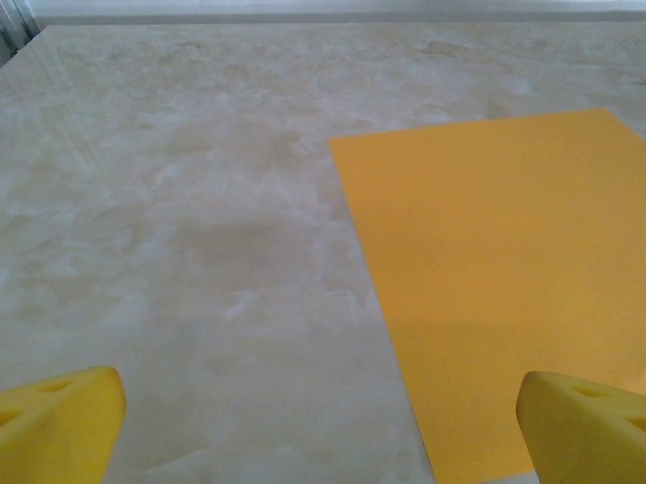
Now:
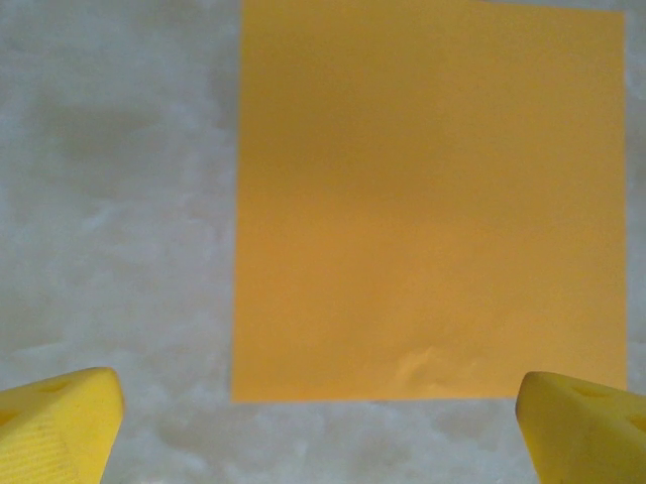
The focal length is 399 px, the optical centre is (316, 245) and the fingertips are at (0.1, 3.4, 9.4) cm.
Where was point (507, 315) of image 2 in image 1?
out of view
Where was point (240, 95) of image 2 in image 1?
[346, 195]
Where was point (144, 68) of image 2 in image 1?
[264, 194]
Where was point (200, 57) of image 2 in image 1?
[308, 181]
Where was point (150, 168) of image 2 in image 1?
[282, 258]
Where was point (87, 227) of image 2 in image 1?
[229, 316]
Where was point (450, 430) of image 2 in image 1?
out of view
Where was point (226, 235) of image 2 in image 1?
[368, 299]
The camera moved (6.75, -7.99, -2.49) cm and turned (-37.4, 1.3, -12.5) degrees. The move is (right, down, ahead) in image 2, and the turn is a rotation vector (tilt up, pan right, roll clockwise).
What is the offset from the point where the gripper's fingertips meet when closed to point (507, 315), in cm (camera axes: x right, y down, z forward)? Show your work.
In image 1: out of view, so can't triangulate
Estimated depth ≈ 19.3 cm
Right of the camera ≈ 9.4 cm
Down from the camera ≈ 3.4 cm
From the fingertips = (right, down, depth) - fingertips = (9.4, 3.4, 19.3) - (0.1, 3.4, 9.4) = (9.3, 0.0, 9.9) cm
Is that point where the fingertips would close? no
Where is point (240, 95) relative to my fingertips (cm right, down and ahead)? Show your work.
In image 1: (346, 195)
Lens distortion: small
With the camera's turn undone = (346, 195) rotated by (37.4, -1.3, 12.5) degrees = (397, -132)
Parallax in y = -132 - 95 = -227 px
Pixels from centre = -132 - 245 = -377 px
Depth = (focal length * move down - pixels from centre * move ahead) / parallax = (399 * (-7.99) - (-377) * (-2.49)) / (-227) = (-3188.01 - 938.73) / (-227) = -4126.74 / (-227) = 18.2 cm
Right of the camera = (x - centre x) * depth / focal length = (240 - 316) * 18.2 / 399 = -3.5 cm
Down from the camera = (y - centre y) * depth / focal length = (95 - 245) * 18.2 / 399 = -6.8 cm
From the fingertips = (right, down, depth) - fingertips = (-3.5, -6.8, 18.2) - (0.1, 3.4, 9.4) = (-3.6, -10.2, 8.8) cm
Is that point where the fingertips would close? no
